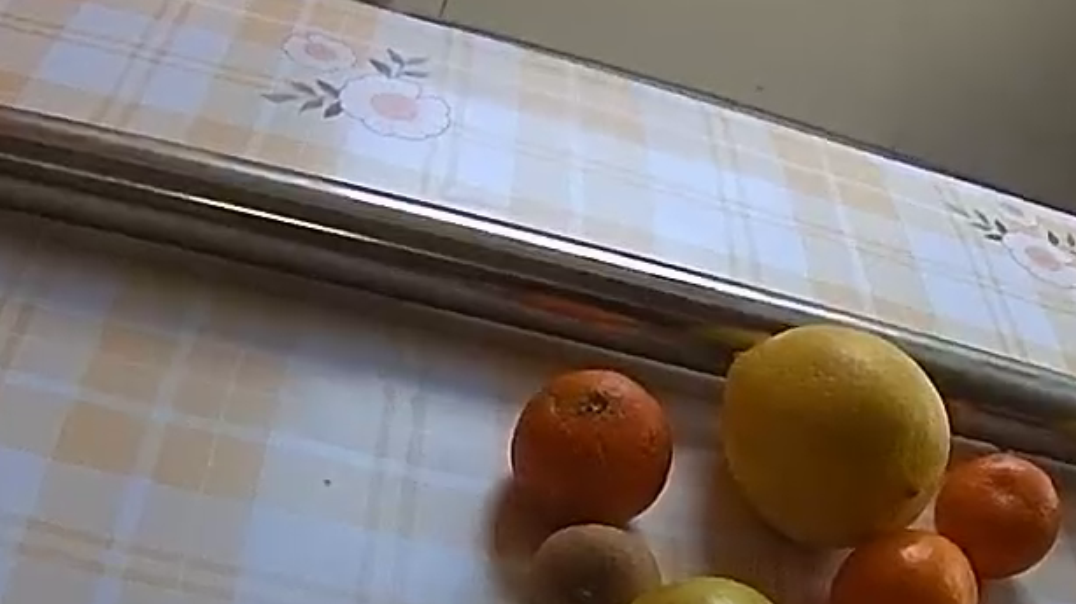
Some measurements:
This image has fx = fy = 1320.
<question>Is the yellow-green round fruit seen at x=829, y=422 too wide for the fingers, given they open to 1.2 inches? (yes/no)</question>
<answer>Yes.</answer>
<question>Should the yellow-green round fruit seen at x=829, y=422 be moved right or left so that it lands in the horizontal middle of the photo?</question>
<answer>Left.</answer>
